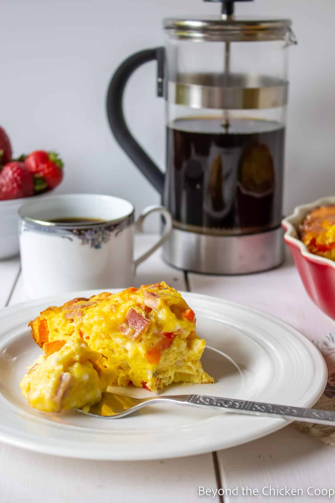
What distance separates the white mug at [80, 243] from the red strawberry at [45, 166]? -> Around 129 millimetres.
What distance separates the metal lid at [229, 29] from the glass carafe at [218, 138]? -> Around 78 millimetres.
What distance separates the point at [96, 236] from the point at [206, 248]? -> Around 106 millimetres.
What distance separates the point at [74, 375] from the point at [200, 257]? -> Around 231 millimetres.
